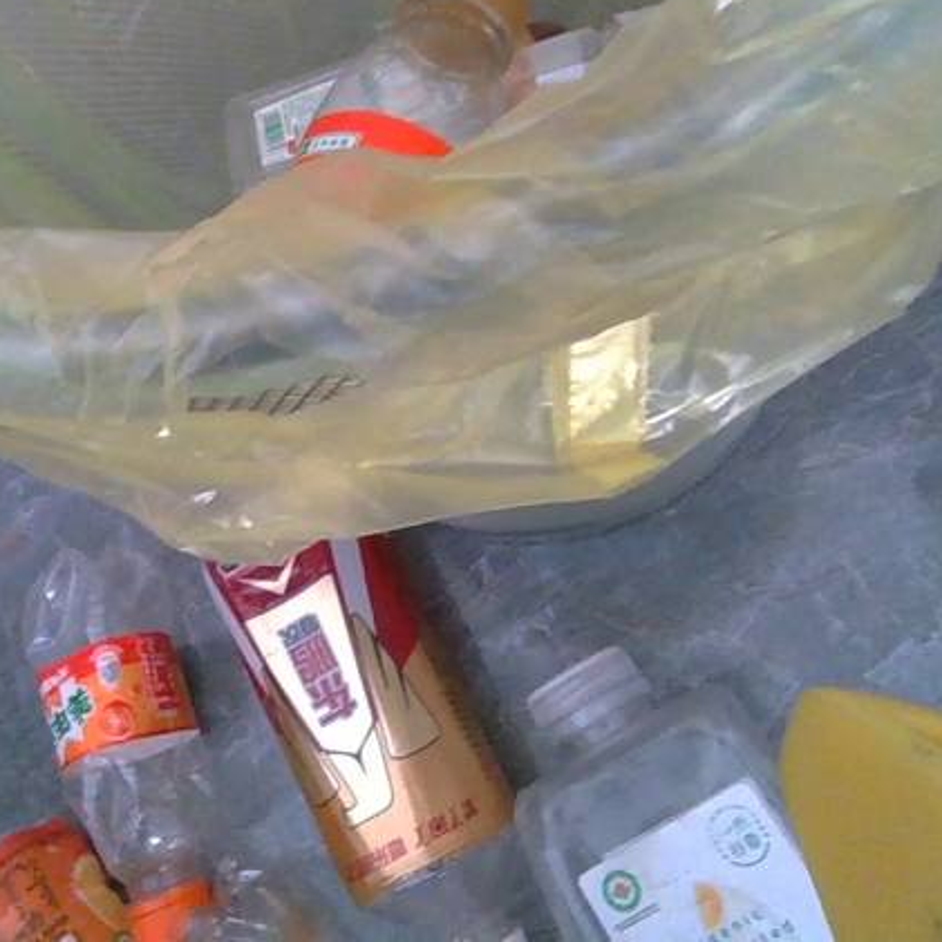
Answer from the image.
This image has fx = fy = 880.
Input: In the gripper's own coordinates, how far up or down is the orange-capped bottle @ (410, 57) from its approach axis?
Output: Up 4.8 centimetres.
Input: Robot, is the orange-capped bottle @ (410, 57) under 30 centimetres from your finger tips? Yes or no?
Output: Yes.
